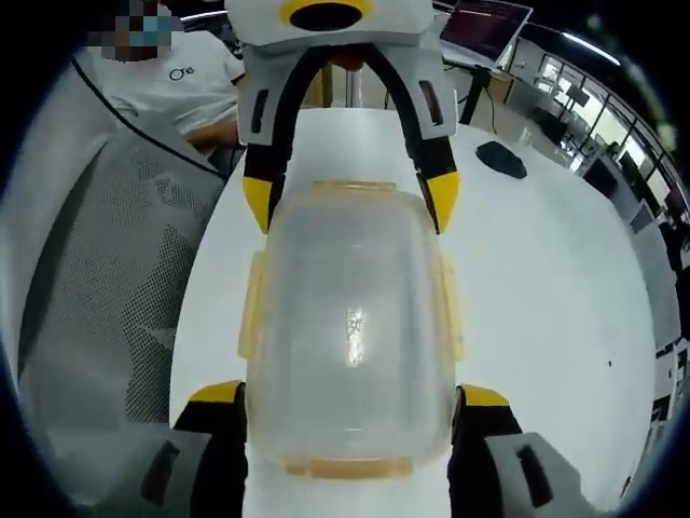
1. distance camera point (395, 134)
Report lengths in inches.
12.3in or so.
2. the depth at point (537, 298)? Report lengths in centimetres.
It's about 19.4cm away.
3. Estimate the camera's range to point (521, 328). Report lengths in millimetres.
181mm or so.
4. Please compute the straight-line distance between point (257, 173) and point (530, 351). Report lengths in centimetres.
~29.0cm
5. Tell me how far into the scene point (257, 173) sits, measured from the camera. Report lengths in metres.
I'd estimate 0.123m.
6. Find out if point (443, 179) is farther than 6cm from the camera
Yes.
